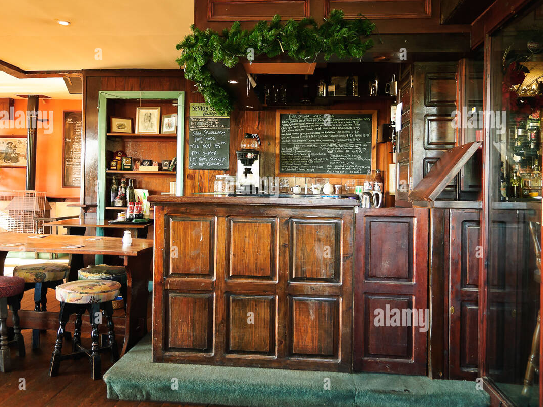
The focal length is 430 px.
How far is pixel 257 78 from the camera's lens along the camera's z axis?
4.84 m

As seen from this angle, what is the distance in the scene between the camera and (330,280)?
9.23 feet

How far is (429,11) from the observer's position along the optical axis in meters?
3.26

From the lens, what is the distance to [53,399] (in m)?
2.58

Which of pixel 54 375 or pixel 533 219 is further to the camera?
pixel 54 375

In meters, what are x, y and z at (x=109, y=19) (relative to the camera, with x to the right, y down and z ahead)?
(-1.58, -1.80, 4.16)

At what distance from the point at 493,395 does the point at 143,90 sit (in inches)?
203

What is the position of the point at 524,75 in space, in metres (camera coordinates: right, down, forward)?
(1.40, -0.71, 2.47)

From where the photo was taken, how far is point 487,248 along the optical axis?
271 centimetres

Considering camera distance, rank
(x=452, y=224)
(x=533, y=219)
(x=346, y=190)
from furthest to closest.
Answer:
(x=346, y=190) → (x=452, y=224) → (x=533, y=219)

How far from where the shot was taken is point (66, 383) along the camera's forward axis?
281cm

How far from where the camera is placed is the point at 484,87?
283 centimetres

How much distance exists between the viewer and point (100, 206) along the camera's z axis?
18.6 ft

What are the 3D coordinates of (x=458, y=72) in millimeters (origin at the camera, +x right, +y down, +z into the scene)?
(1439, -1013, 3416)

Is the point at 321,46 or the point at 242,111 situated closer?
the point at 321,46

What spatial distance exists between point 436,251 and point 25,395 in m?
2.76

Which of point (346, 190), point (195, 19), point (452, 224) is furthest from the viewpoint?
point (346, 190)

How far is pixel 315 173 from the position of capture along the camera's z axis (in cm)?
523

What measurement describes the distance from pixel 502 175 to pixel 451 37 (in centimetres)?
120

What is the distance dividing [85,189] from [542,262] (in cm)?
535

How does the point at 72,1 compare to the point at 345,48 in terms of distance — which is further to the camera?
the point at 72,1

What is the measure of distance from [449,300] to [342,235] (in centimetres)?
79

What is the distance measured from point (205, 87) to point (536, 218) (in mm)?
2774
